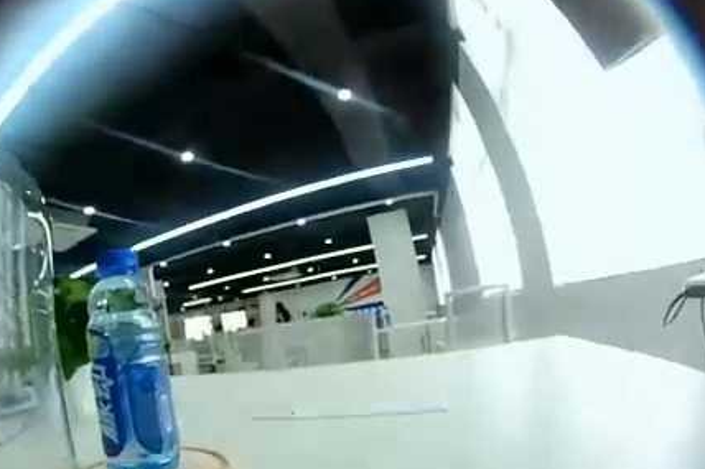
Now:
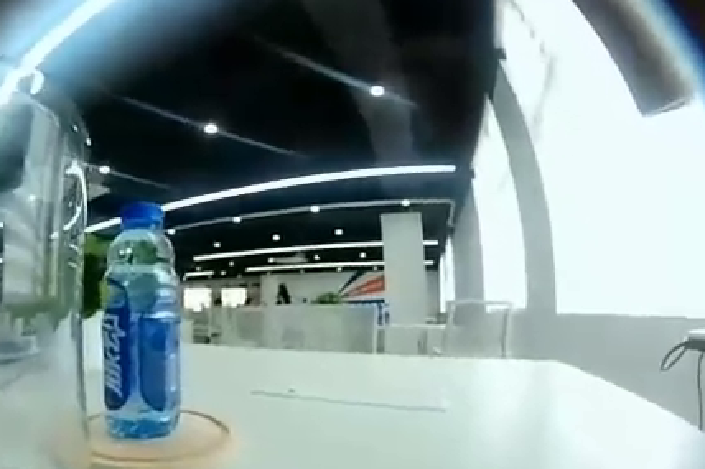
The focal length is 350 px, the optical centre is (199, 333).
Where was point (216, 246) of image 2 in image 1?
[210, 272]
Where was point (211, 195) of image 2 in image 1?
[197, 222]
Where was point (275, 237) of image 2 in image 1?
[267, 256]
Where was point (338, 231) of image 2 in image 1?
[328, 240]
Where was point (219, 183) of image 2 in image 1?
[204, 209]
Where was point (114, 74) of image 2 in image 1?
[86, 115]
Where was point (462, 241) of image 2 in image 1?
[449, 230]
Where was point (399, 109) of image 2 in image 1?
[368, 110]
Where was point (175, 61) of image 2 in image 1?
[143, 94]
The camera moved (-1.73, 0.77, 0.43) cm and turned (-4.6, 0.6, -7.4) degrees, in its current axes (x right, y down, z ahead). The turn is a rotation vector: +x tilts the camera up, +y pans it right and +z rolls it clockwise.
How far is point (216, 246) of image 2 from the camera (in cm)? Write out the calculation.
In image 1: (210, 272)
Lens distortion: small
With the camera's turn undone = (210, 272) rotated by (4.6, -0.6, 7.4) degrees = (216, 244)
Parallax in y = 244 − 246 = -2 px, too small to triangulate
Estimated depth ≈ 530.3 cm
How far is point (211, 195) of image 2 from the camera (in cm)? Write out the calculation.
In image 1: (197, 222)
Lens distortion: too large to triangulate
Estimated depth ≈ 433.7 cm
